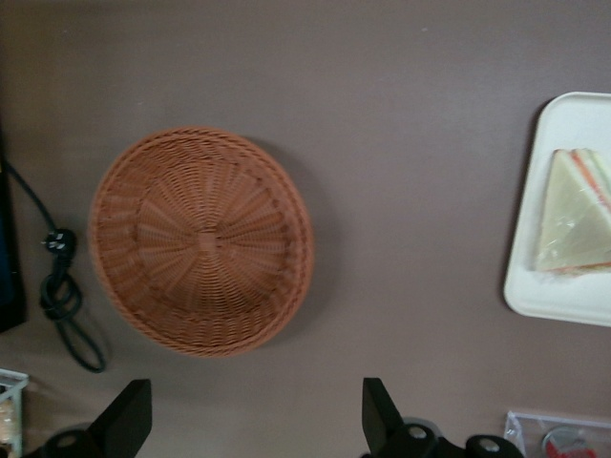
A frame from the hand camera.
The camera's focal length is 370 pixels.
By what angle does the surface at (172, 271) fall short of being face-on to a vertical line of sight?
5 deg.
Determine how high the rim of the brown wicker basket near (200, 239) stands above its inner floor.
0.045m.
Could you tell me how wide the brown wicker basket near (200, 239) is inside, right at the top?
0.268m.
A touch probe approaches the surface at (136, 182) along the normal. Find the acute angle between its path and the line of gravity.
56 deg.
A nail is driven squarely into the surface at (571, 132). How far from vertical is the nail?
1 deg.
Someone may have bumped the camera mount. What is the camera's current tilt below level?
78 deg.
